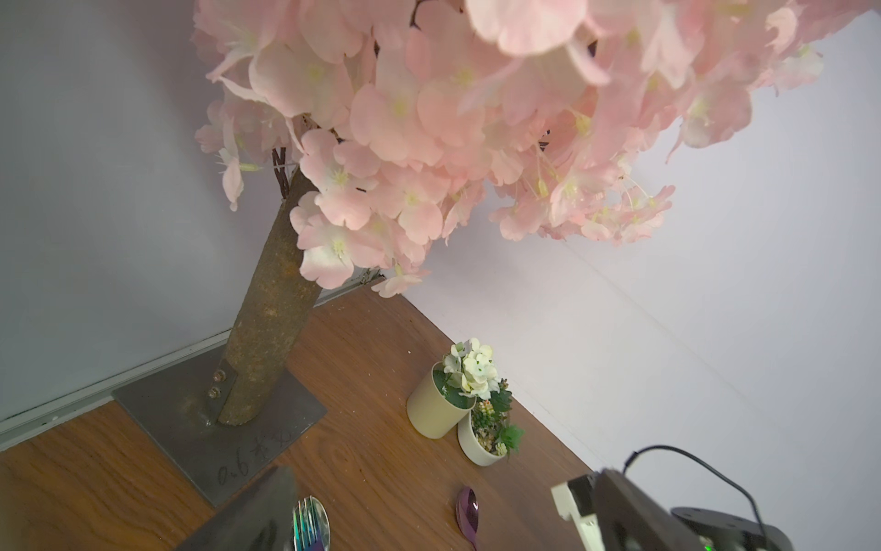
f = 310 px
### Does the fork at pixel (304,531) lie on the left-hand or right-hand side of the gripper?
left

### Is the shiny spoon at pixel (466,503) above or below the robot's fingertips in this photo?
below

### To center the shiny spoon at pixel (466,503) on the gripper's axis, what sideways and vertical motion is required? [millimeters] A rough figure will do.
33 right, 320 down

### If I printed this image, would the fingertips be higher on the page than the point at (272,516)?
yes

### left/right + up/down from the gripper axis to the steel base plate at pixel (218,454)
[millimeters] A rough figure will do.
215 left, 172 down

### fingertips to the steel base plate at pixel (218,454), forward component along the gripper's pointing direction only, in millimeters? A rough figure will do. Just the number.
140

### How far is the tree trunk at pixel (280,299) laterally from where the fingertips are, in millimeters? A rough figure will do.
123 left

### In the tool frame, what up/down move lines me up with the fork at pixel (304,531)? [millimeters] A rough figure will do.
224 down

